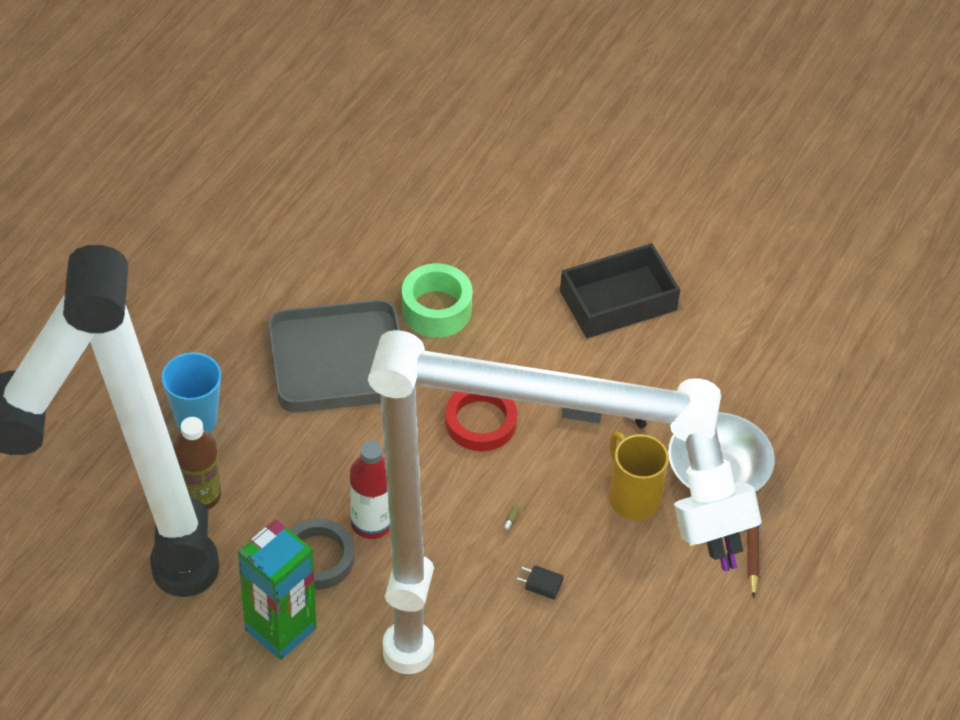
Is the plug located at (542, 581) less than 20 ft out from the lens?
yes

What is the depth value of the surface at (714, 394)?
Looks like 8.9 ft.

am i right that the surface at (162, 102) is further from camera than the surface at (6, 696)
yes

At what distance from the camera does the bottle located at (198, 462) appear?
10.2 ft.

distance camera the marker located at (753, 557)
It's roughly 10.4 ft from the lens.

